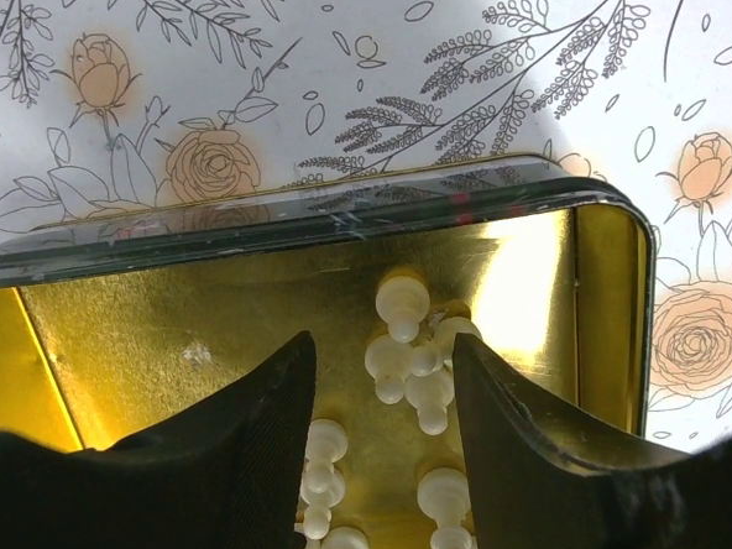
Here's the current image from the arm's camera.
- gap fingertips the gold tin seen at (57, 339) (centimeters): 10.6
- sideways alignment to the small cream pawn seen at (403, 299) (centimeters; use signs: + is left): -0.5
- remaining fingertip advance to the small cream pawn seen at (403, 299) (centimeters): 1.4
